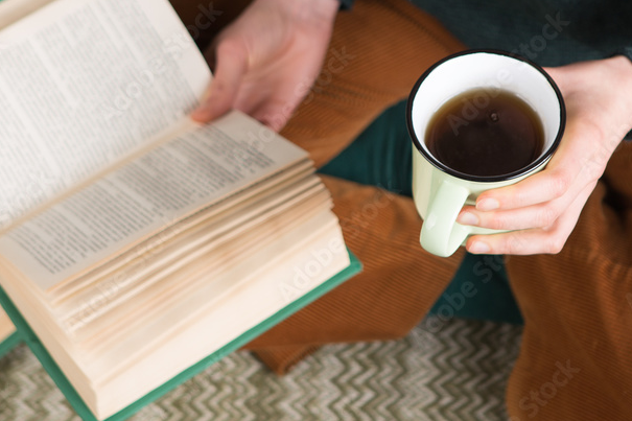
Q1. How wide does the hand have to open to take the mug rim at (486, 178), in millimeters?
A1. 83 mm

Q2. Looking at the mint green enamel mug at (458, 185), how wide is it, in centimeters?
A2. 8.0 cm

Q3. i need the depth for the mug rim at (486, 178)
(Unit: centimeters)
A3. 58.8 cm

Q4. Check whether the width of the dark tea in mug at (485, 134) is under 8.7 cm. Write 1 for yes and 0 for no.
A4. 1

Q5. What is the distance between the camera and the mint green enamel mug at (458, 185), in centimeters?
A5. 59.6 cm

